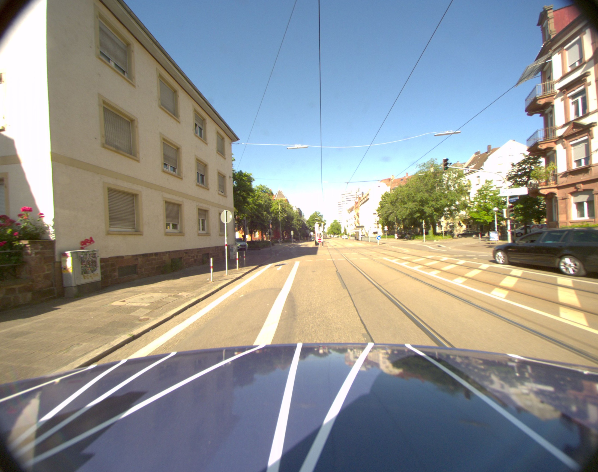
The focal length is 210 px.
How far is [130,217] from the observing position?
8.29 metres

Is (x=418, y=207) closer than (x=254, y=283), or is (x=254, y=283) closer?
(x=254, y=283)

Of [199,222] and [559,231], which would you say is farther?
[559,231]

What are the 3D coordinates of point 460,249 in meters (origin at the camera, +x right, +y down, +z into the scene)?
(15.99, 1.08, 20.93)

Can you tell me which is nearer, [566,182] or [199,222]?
[199,222]

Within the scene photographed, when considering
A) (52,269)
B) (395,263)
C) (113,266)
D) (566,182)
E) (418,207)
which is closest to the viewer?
(52,269)

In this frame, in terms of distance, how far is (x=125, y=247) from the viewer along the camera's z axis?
793cm

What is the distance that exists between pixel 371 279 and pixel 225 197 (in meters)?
12.6

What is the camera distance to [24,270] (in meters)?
5.28

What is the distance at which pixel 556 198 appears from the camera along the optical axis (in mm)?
16568

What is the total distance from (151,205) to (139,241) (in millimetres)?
1711

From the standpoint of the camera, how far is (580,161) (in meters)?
15.1

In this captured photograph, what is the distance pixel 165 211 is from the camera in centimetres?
1019

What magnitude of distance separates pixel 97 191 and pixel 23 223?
79.2 inches

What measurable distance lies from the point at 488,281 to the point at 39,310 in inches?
515

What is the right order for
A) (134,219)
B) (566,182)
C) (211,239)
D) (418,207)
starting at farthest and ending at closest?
(418,207), (566,182), (211,239), (134,219)

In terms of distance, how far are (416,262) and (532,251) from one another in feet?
17.4

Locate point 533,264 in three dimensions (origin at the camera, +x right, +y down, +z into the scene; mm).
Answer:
(8267, 914, 7457)

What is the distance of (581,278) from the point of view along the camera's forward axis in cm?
598

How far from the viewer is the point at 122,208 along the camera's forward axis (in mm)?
7993

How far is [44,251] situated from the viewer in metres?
5.59

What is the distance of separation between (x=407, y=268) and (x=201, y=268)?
434 inches

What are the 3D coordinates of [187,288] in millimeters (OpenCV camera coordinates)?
(-4030, 1788, 7504)
